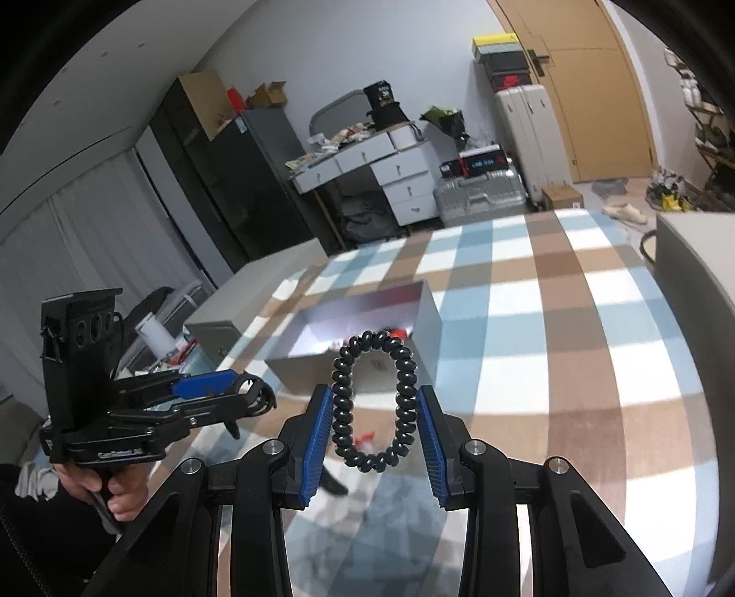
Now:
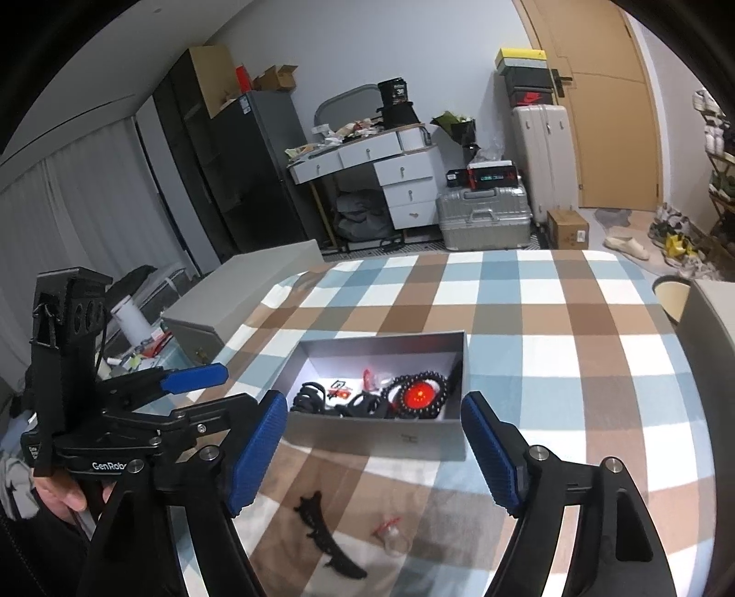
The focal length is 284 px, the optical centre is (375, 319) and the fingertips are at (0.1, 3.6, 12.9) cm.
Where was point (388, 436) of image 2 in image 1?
[361, 368]
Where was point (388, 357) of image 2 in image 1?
[369, 313]
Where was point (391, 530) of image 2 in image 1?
[366, 445]
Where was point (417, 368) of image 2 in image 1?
[392, 319]
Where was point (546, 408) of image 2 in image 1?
[509, 338]
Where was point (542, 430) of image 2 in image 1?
[505, 356]
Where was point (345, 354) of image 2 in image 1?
[335, 316]
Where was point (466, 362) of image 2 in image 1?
[433, 310]
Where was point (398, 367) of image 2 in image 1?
[377, 320]
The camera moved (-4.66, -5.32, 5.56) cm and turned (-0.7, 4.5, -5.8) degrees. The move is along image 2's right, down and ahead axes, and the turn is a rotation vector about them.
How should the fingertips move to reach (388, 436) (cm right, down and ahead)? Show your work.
In image 1: (361, 368)
Lens distortion: too large to triangulate
Depth by eye ≈ 20.6 cm
Right of the camera ≈ 1.0 cm
Down from the camera ≈ 9.1 cm
Offset = (right, down, depth) - fingertips = (1.0, 9.1, 20.6) - (0.1, 3.6, 12.9) = (0.9, 5.5, 7.7) cm
Would the fingertips close on that exact spot? no
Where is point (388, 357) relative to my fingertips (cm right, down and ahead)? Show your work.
In image 1: (369, 313)
Lens distortion: small
With the camera's turn undone = (369, 313) rotated by (0.7, -4.5, 5.8) degrees = (347, 308)
Parallax in y = 308 - 357 = -49 px
Pixels from centre = 308 - 319 = -11 px
Depth = (focal length × move down - pixels from centre × move ahead) / parallax = (284 × (-5.32) - (-11) × 5.56) / (-49) = (-1510.88 - (-61.16)) / (-49) = -1449.72 / (-49) = 29.6 cm
Right of the camera = (x - centre x) × depth / focal length = (388 - 375) × 29.6 / 284 = 1.4 cm
Down from the camera = (y - centre y) × depth / focal length = (357 - 319) × 29.6 / 284 = 4.0 cm
Offset = (right, down, depth) - fingertips = (1.4, 4.0, 29.6) - (0.1, 3.6, 12.9) = (1.3, 0.4, 16.7) cm
Would the fingertips close on that exact spot? no
